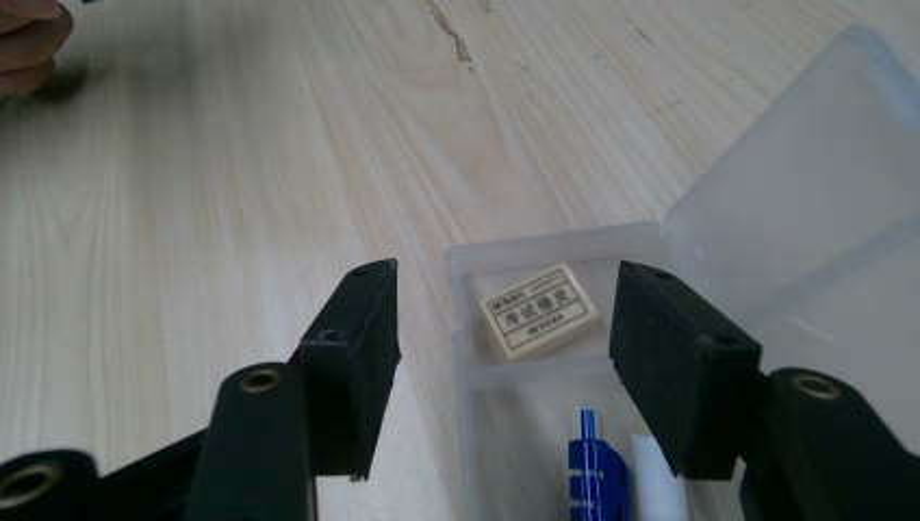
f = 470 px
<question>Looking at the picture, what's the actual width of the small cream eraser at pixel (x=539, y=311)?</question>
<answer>about 21 millimetres</answer>
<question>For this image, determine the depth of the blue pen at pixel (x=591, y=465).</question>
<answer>about 131 millimetres</answer>
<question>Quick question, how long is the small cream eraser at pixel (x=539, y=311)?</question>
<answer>about 31 millimetres</answer>
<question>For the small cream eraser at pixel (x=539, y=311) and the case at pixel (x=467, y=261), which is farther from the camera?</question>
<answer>the case</answer>
